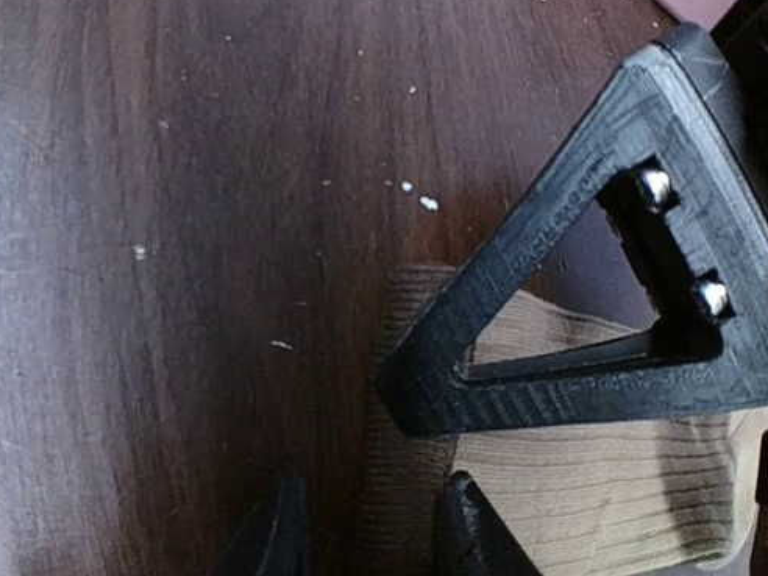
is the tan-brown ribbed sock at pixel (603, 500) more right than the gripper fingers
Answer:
Yes
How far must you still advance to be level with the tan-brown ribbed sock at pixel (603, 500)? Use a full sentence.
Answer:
Only counting the approach direction, the tan-brown ribbed sock at pixel (603, 500) is forward of the fingertip plane by 16 millimeters.
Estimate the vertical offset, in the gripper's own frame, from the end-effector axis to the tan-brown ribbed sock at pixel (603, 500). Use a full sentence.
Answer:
The up/down move of the end effector in its own frame that lines it up with the tan-brown ribbed sock at pixel (603, 500) is 34 millimeters down.
